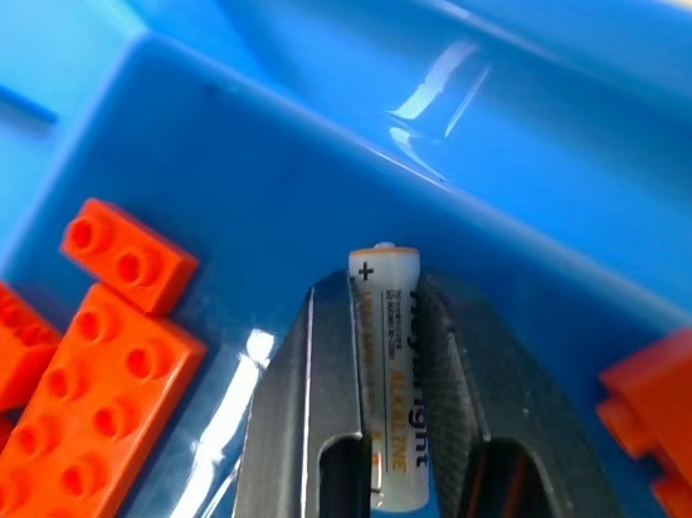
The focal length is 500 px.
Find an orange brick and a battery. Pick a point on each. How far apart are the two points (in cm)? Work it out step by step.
Orange brick: at (121, 370), depth ≈ 11.0 cm
Battery: at (384, 270), depth ≈ 9.1 cm
Gap across the image ≈ 6.0 cm
Depth gap = 11.0 - 9.1 = 1.9 cm
Straight-line distance = √(gap across the image² + depth gap²) = √(6.0² + 1.9²) = 6.3 cm
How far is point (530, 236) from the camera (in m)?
0.096
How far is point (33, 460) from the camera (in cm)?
10.9
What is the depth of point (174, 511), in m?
0.111
